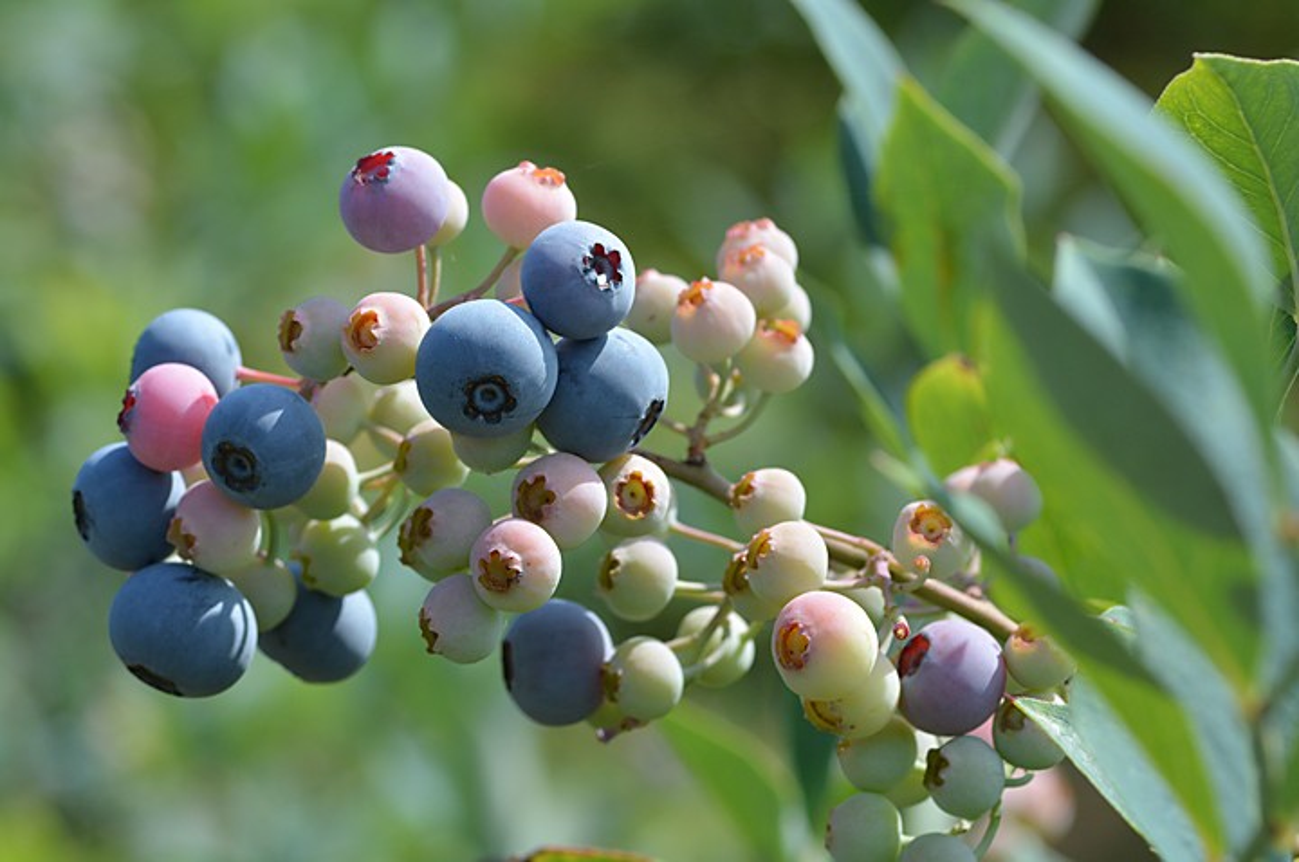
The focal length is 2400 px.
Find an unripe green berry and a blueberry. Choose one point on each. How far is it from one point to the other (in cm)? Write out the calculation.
Unripe green berry: pixel (643, 678), depth ≈ 25.6 cm
Blueberry: pixel (183, 630), depth ≈ 25.3 cm
Difference across the image ≈ 4.9 cm
Depth difference = 25.6 − 25.3 = 0.3 cm
Total distance = √(difference across the image² + depth difference²) = √(4.9² + 0.3²) = 4.9 cm
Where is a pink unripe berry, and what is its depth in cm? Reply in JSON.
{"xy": [823, 644], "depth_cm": 23.4}
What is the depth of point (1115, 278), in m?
0.199
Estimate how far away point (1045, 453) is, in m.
0.181
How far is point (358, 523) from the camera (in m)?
0.268
